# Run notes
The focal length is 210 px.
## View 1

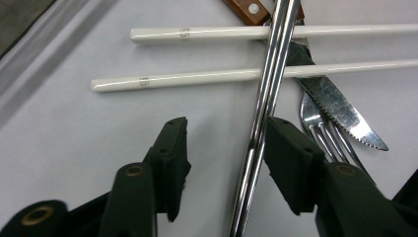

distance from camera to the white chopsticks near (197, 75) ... 12.5cm
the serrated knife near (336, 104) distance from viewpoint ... 12.8cm
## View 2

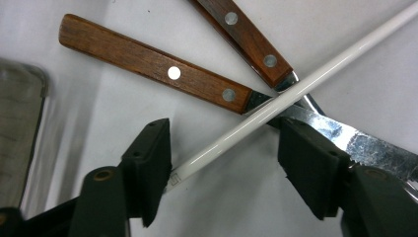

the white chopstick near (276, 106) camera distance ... 9.6cm
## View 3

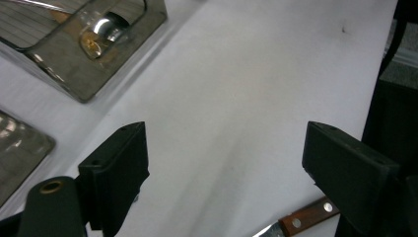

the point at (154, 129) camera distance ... 20.0cm
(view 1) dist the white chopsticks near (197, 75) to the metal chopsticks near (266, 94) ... 4.3cm
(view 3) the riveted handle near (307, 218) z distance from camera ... 15.5cm
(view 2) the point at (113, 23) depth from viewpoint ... 10.9cm
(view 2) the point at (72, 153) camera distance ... 11.3cm
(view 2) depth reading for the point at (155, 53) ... 9.9cm
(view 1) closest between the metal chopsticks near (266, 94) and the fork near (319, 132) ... the metal chopsticks
